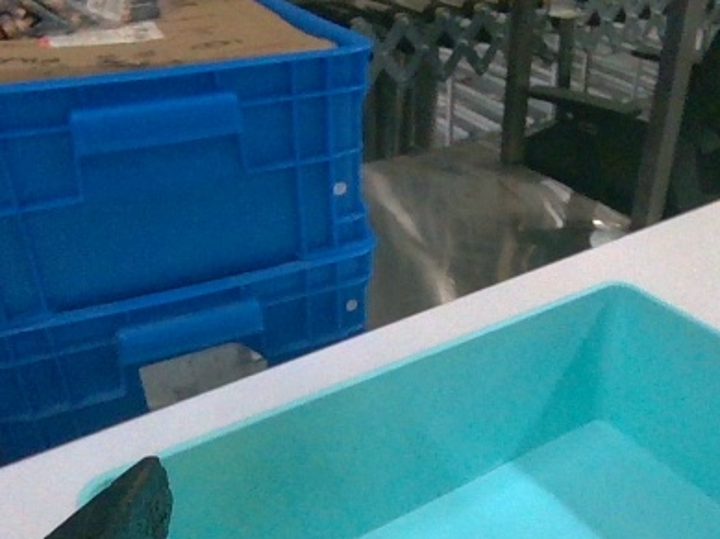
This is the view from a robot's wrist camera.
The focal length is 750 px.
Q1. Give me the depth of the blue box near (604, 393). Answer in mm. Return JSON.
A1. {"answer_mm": 459}

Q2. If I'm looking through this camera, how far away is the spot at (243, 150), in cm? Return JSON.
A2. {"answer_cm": 53.5}

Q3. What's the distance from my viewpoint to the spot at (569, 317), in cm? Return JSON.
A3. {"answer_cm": 42.2}

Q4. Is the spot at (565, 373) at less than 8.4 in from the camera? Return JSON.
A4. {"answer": false}

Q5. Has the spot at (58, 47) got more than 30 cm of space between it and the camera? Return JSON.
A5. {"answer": true}

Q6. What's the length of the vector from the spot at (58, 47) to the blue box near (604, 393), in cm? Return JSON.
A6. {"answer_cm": 49.4}

